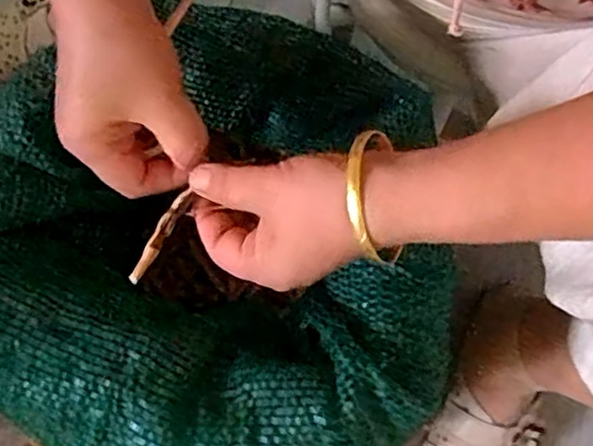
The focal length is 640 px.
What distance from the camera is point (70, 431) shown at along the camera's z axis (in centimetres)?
33.2

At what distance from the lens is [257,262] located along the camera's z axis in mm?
311

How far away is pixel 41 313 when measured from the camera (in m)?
0.348

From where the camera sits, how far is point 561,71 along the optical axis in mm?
361

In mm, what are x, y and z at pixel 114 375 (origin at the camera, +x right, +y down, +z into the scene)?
(-93, 77, 327)

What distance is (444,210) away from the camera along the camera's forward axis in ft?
0.879

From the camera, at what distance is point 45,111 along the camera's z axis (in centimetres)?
36.4

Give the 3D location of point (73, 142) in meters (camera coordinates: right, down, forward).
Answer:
(-0.110, -0.040, 0.311)

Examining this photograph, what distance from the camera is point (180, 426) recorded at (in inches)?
12.66

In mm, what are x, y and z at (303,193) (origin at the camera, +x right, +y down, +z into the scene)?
(3, -14, 290)

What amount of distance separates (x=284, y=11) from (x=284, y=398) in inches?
19.39

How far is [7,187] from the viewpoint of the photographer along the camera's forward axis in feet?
1.196

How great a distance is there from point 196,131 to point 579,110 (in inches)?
6.89

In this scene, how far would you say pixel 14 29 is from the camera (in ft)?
2.079
